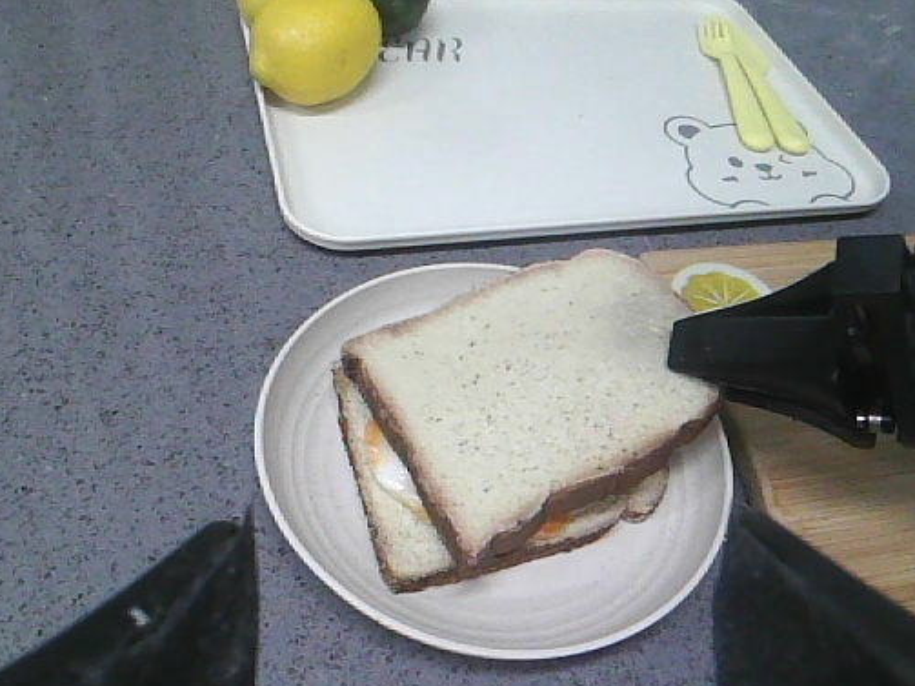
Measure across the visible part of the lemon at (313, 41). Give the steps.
True span ≈ 7.5 cm
Endpoints: (250, 41), (381, 41)
Span in pixels = 381 − 250 = 131 px
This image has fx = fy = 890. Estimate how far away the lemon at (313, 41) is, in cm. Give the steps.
Depth = focal length × true span ÷ span in pixels = 890 × 7.5 ÷ 131 = 51.0 cm
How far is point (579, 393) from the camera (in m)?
0.36
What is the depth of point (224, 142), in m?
0.51
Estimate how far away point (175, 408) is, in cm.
38.4
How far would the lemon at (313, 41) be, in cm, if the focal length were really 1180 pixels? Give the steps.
Depth = focal length × true span ÷ span in pixels = 1180 × 7.5 ÷ 131 = 67.6 cm
